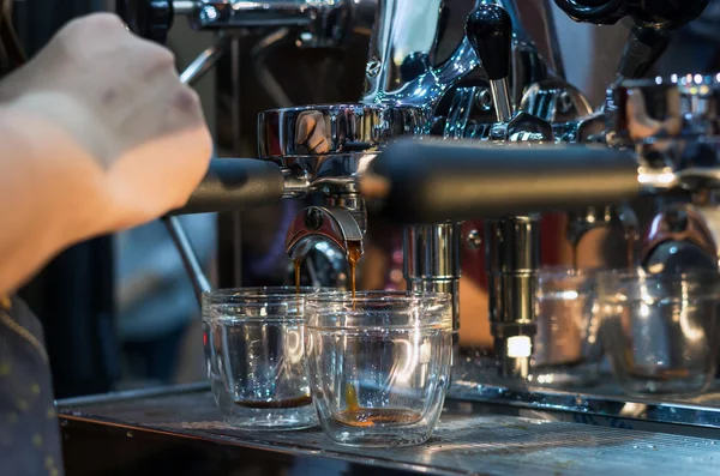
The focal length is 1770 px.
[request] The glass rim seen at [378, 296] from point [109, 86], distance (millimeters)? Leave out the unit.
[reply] 260
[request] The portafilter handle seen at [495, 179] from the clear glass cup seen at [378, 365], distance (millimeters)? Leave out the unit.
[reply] 206
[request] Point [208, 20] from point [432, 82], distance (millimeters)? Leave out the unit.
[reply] 243
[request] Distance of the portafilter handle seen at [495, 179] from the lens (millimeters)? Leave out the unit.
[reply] 627
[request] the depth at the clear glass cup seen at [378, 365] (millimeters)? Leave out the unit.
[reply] 813
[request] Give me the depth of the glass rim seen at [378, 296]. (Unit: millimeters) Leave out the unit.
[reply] 849
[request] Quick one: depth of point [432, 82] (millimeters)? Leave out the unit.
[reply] 899
